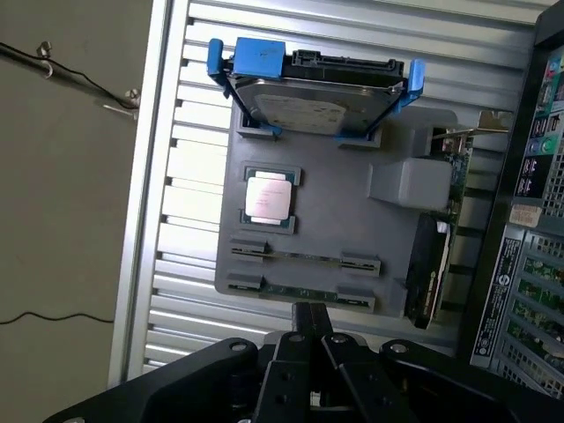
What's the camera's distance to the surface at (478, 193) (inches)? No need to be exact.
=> Close to 14in.
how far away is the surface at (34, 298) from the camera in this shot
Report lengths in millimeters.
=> The camera is 1325mm from the surface at (34, 298).
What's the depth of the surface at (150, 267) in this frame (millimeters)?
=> About 368mm from the camera.
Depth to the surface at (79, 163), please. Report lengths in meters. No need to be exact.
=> That's 1.25m.
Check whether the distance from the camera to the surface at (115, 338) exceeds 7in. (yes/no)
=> Yes.
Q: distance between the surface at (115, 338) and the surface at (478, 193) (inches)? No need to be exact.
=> Around 16in, point to point.
